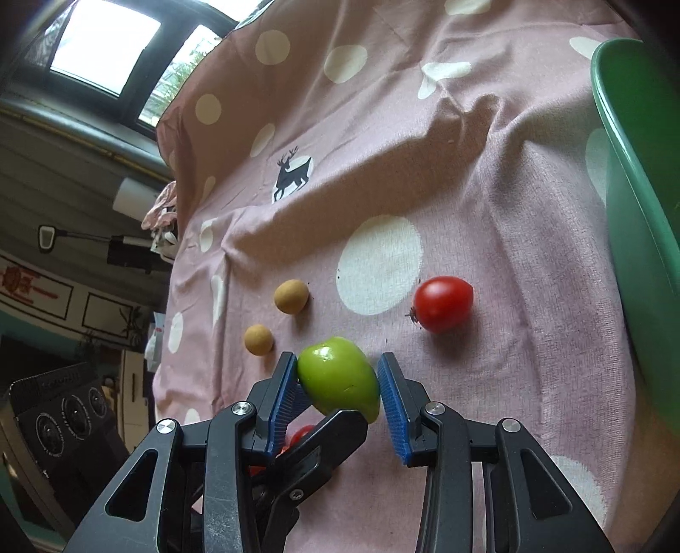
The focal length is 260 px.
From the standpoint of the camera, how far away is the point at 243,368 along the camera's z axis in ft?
0.729

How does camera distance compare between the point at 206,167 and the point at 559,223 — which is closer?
the point at 559,223

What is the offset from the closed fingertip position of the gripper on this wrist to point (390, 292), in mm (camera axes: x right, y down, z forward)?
(30, -36, 28)

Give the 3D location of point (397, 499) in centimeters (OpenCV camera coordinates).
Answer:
(3.2, 11.5, 11.0)

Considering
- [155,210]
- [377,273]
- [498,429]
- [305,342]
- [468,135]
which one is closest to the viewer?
[498,429]

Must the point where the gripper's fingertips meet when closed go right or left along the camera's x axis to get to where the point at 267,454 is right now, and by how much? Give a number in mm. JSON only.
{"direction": "left", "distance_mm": 21}

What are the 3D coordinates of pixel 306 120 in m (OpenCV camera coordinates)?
(-0.043, -0.225, 0.288)

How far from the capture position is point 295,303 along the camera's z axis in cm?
19.0

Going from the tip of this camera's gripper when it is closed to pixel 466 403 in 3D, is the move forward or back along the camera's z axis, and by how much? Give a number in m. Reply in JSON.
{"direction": "back", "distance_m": 0.023}

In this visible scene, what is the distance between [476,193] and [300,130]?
267 millimetres

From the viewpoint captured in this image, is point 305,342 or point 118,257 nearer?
point 305,342

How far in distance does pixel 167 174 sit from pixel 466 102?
1.192 metres

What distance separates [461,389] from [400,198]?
123mm

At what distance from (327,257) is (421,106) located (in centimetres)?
13.7

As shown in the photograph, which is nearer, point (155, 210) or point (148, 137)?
point (155, 210)

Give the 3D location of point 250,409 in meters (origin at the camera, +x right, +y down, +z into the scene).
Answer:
(-0.028, 0.037, 0.073)

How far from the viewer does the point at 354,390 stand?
0.318 ft

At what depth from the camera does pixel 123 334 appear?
1635 millimetres

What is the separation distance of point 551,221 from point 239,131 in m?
0.502

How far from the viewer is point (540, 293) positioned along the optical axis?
86 mm

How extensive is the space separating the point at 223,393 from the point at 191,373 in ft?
0.447

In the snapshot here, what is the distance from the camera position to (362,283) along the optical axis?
0.565 ft

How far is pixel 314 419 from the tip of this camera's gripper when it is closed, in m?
0.064

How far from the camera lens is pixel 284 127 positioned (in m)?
0.328

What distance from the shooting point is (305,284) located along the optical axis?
0.208 m

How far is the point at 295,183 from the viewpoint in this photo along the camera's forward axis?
0.863 feet

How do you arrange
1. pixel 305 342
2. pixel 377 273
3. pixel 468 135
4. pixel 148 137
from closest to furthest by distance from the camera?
pixel 468 135, pixel 377 273, pixel 305 342, pixel 148 137
